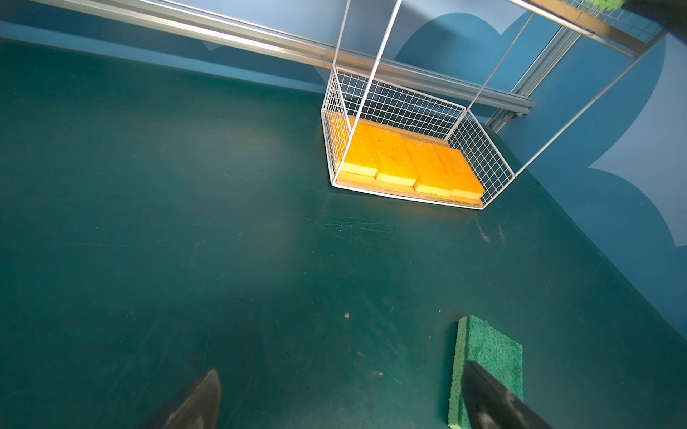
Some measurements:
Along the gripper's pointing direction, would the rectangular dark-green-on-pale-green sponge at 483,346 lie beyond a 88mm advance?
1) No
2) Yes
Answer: 2) Yes
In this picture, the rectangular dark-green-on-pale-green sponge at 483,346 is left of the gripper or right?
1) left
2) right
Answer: 2) right
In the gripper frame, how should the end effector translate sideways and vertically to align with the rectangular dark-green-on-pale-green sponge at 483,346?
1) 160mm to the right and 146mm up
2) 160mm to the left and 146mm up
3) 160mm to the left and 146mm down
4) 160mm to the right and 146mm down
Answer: 4) 160mm to the right and 146mm down
